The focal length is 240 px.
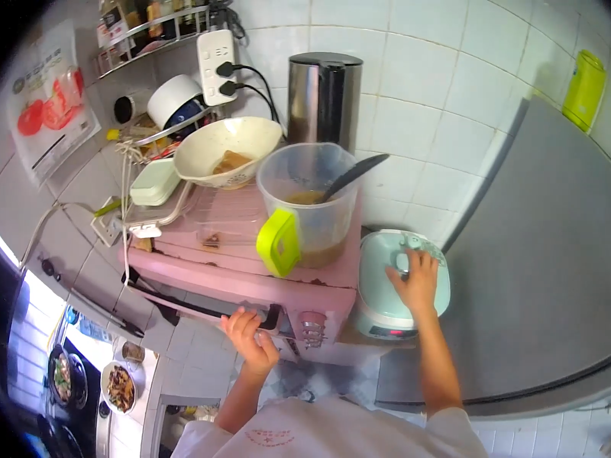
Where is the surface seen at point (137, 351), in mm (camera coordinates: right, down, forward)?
(-584, 401, 565)

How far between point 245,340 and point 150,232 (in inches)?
9.48

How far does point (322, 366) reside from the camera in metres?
1.209

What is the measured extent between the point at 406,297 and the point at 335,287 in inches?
6.82

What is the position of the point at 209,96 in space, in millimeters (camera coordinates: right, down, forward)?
(-206, -275, 406)

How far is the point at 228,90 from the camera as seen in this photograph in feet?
1.342

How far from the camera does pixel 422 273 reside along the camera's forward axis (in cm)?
43.6

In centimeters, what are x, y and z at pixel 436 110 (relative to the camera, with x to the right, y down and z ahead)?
(28.9, -27.5, 42.5)

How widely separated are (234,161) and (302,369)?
4.009ft

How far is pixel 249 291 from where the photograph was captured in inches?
14.76

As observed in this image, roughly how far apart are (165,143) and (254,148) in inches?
9.13

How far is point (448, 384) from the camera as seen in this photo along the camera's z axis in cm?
30.4

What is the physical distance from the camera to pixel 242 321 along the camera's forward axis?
0.340 meters

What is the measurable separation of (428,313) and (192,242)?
47.5 centimetres

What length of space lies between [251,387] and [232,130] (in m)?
0.487

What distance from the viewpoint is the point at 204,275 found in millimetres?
387

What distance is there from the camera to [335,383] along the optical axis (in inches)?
45.38

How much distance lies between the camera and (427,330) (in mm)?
372
